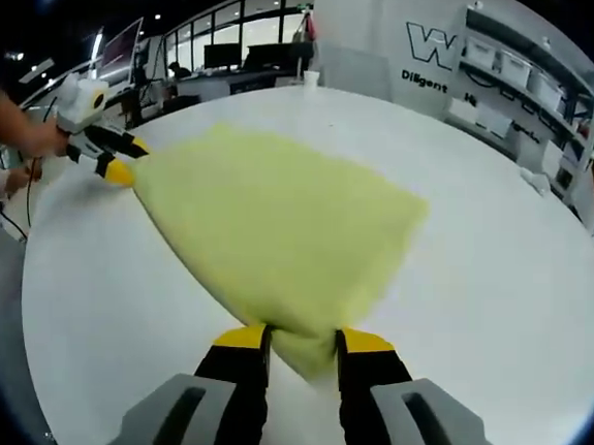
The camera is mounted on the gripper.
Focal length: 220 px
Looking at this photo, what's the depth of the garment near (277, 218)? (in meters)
0.177
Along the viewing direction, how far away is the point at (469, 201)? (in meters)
0.240
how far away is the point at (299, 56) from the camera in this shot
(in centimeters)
197.5
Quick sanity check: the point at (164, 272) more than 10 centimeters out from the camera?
Yes.
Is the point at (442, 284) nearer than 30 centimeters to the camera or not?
Yes.
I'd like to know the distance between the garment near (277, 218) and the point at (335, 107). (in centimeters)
49.3
